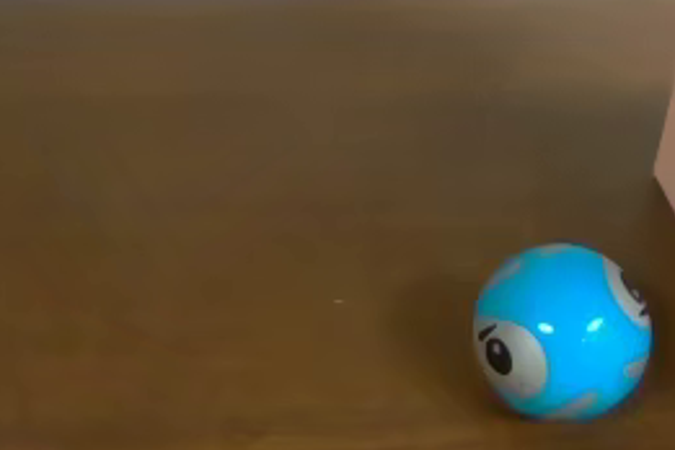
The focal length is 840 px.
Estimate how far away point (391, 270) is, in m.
0.361
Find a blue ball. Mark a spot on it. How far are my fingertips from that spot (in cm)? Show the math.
Where the fingertips would meet: pixel (348, 403), depth ~ 9.5 cm
Blue ball: pixel (565, 327), depth ~ 26.5 cm
Forward = object depth - fingertip depth = 26.5 - 9.5 = 17.0 cm
Right of the fingertips ~ 6.6 cm
Down from the fingertips ~ 3.6 cm
Total distance = sqrt(forward**2 + right**2 + down**2) = sqrt(17.0**2 + 6.6**2 + 3.6**2) = 18.6 cm
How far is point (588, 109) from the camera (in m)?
0.478
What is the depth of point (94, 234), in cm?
38.0
